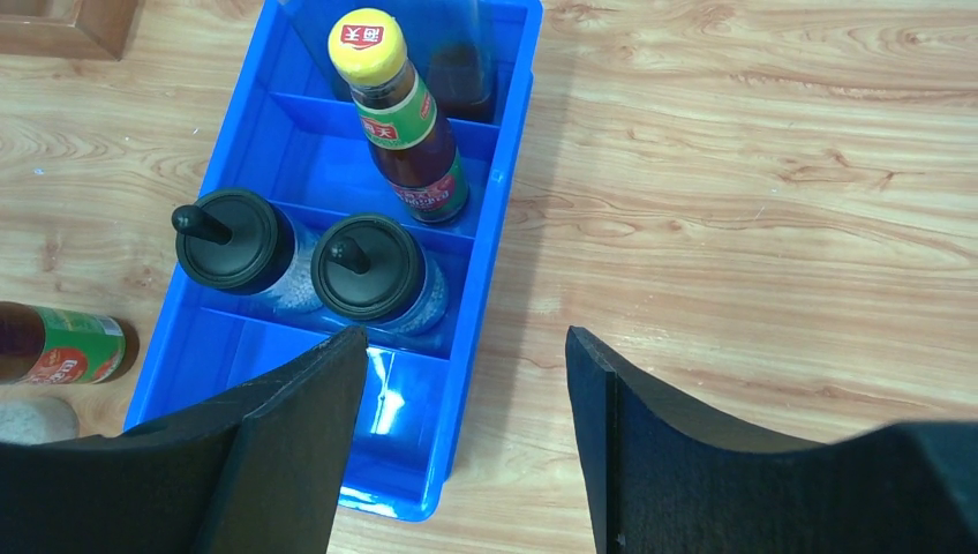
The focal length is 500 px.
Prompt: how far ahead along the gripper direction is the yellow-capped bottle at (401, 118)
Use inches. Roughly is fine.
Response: 6 in

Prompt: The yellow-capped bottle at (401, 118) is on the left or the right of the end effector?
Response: left

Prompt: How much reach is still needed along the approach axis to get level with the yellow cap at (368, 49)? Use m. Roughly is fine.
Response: 0.13 m

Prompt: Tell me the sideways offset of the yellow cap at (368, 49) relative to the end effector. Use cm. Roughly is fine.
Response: left by 4 cm

